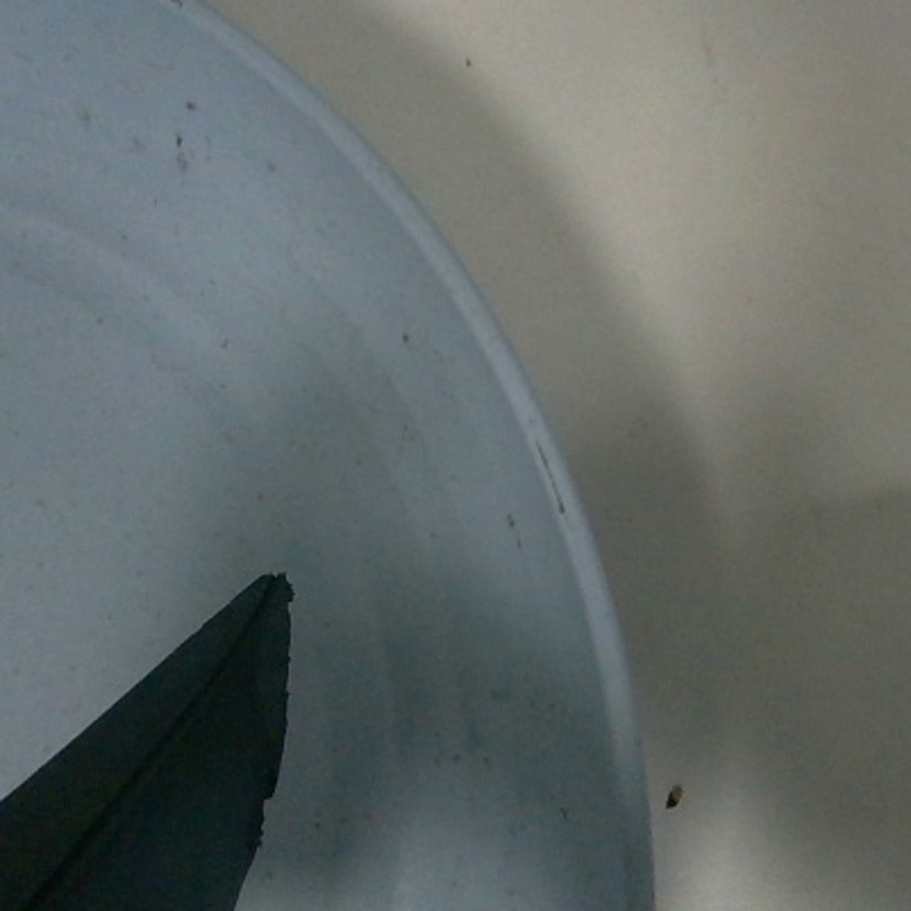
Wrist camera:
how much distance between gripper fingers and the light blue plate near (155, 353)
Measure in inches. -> 2.5 inches.
